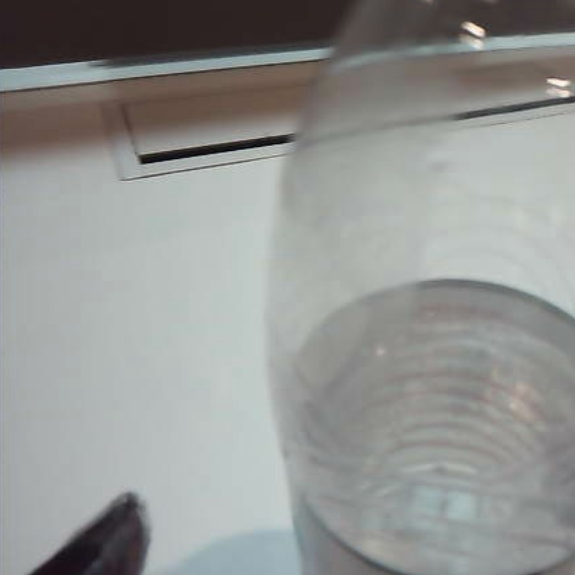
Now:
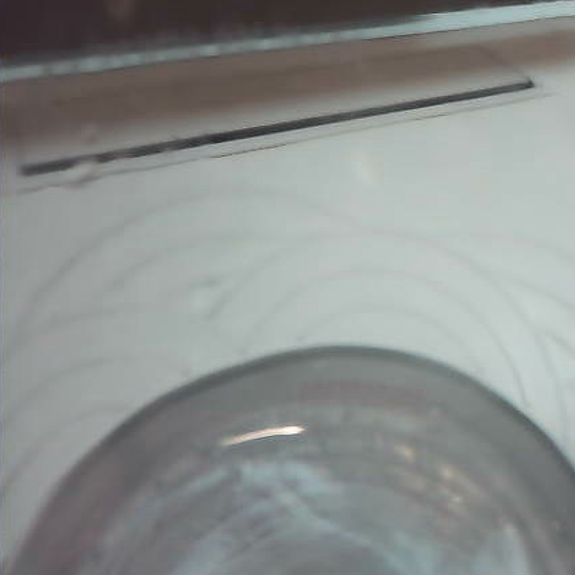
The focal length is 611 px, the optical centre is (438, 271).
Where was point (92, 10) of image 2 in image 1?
[196, 19]
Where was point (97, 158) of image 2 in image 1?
[207, 150]
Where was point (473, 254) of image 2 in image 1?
[528, 243]
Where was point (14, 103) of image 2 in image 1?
[128, 99]
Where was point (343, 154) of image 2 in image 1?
[413, 152]
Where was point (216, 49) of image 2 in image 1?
[299, 55]
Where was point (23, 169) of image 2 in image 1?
[140, 158]
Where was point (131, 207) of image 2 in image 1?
[234, 192]
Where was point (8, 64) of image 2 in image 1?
[122, 64]
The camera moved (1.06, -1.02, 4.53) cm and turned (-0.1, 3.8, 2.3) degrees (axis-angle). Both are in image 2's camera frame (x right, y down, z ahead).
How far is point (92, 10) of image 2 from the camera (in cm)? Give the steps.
In image 1: (196, 19)
Lens distortion: small
Corrected for the turn = (196, 19) rotated by (0.1, -3.8, -2.3) degrees = (137, 21)
Parallax in x = 137 − 92 = 45 px
Pixels from centre = 137 − 438 = -301 px
Depth = (focal length × move right − pixels from centre × move ahead) / parallax = (611 × 1.06 − (-301) × 4.53) / 45 = (647.66 − (-1363.53)) / 45 = 2011.19 / 45 = 44.7 cm
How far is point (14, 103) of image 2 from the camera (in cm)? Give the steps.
In image 1: (128, 99)
Lens distortion: small
Corrected for the turn = (128, 99) rotated by (0.1, -3.8, -2.3) degrees = (68, 105)
Parallax in x = 68 − 14 = 54 px
Pixels from centre = 68 − 438 = -370 px
Depth = (focal length × move right − pixels from centre × move ahead) / parallax = (611 × 1.06 − (-370) × 4.53) / 54 = (647.66 − (-1676.1)) / 54 = 2323.76 / 54 = 43.0 cm
